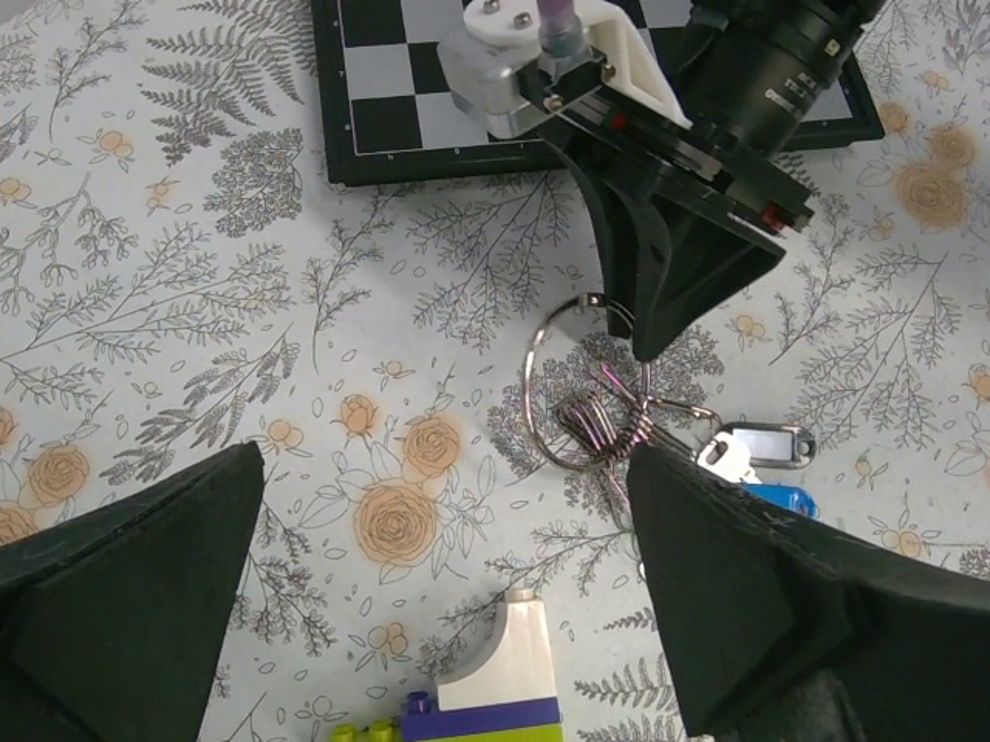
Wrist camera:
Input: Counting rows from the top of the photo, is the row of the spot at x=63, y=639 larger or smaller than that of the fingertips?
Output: larger
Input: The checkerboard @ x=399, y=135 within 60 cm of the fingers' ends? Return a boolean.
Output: true
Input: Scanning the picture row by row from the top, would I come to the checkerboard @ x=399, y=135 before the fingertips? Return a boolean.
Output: true
